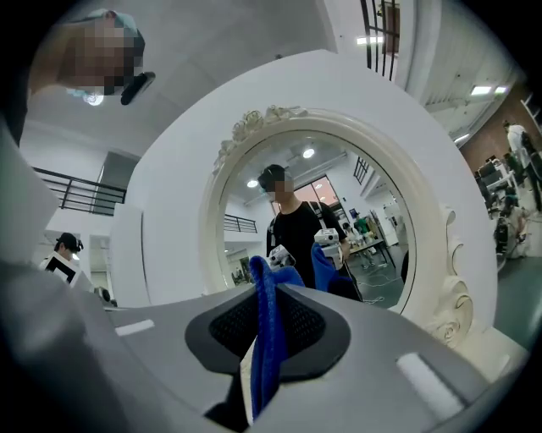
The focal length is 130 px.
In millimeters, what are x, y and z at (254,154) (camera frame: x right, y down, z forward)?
(-48, -199, 366)

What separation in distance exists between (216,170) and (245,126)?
148 mm

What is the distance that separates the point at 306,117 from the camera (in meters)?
0.244

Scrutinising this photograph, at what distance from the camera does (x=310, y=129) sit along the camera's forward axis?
270mm

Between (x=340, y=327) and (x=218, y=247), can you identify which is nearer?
(x=340, y=327)

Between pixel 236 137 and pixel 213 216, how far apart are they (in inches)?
9.36

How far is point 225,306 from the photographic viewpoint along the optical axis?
0.207ft

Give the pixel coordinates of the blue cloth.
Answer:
(264, 354)

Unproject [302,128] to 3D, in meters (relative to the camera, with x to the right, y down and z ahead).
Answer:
(0.080, -0.226, 0.273)

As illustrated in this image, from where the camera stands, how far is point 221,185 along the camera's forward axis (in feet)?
1.167

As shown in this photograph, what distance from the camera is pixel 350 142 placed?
0.740 ft

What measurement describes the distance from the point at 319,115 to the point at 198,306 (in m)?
0.360

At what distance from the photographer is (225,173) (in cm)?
35.2

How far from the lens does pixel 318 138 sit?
281mm

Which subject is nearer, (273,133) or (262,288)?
(262,288)

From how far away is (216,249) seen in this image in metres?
0.350

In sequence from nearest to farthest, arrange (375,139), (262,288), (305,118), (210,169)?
(262,288) → (375,139) → (305,118) → (210,169)

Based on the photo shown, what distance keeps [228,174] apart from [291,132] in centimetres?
21.4
